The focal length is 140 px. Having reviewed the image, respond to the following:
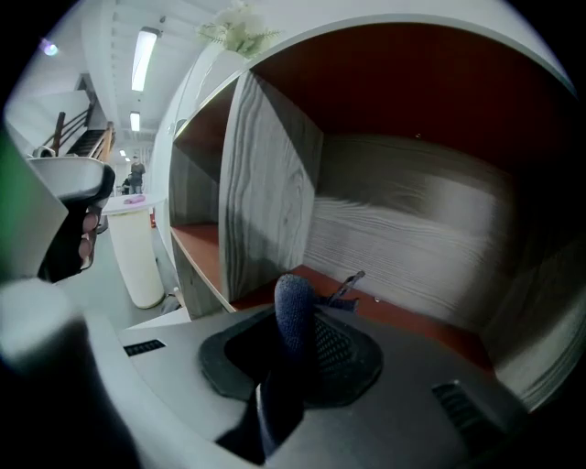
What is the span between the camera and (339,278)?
195 millimetres

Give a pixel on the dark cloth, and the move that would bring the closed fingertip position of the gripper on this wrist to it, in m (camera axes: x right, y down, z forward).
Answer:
(295, 310), offset (0.008, -0.005, -0.026)

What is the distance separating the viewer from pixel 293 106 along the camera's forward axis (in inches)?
4.32

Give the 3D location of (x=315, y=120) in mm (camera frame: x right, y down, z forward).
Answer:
(26, -137, 137)

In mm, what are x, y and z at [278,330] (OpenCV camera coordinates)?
(-10, 65, 83)

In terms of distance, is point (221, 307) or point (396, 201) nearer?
point (396, 201)

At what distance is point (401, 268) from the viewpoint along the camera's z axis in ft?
0.473

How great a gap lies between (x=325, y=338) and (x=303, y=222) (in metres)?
0.144

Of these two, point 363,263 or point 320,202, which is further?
point 320,202

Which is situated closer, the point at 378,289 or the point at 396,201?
the point at 396,201

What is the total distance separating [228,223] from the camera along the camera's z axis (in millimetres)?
99

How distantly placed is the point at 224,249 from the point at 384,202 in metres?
0.178

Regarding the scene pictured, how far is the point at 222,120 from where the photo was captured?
147 mm

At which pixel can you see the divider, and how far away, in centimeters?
[266, 192], 12.2 centimeters

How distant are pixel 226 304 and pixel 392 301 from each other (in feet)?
0.662

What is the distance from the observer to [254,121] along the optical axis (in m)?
0.087

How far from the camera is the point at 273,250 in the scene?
154 mm

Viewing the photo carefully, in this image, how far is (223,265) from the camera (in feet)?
0.354

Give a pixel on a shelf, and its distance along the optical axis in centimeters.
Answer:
(411, 230), 13.3 centimeters

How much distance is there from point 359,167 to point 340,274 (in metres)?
0.151
